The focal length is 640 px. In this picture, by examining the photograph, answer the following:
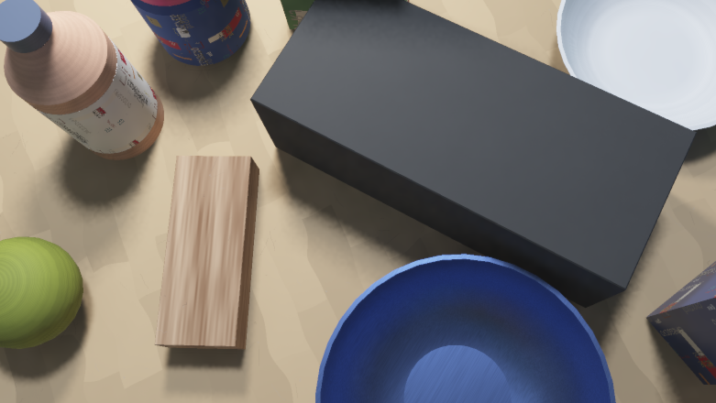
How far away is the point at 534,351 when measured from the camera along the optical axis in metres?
0.43

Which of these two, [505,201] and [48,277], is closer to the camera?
[505,201]

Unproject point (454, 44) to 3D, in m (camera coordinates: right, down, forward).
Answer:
(0.063, -0.103, 0.417)

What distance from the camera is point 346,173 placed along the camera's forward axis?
0.46 metres

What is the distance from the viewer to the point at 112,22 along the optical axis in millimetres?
542

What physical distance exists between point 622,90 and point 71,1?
1.507ft

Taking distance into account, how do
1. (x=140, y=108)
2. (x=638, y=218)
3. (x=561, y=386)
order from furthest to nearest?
1. (x=140, y=108)
2. (x=561, y=386)
3. (x=638, y=218)

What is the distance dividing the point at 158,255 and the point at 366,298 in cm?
17.1

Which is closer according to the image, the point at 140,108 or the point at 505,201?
the point at 505,201

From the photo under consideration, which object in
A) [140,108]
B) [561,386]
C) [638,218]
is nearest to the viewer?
[638,218]

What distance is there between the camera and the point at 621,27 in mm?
504

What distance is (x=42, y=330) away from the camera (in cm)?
42.6

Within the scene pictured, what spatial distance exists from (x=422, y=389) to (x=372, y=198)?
5.60 inches

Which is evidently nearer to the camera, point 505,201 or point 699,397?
point 505,201

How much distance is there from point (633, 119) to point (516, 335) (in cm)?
16.2

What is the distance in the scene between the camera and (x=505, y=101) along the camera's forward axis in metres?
0.40

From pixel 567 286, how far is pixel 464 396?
0.10 meters

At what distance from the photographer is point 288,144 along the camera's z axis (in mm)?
470

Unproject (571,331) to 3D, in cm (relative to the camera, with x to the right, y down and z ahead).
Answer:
(13.7, 8.3, 40.9)

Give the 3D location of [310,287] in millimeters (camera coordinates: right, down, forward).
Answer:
(-35, 62, 468)

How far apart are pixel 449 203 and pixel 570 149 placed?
0.267 ft

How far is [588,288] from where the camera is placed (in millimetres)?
402

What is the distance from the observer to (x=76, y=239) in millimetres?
490
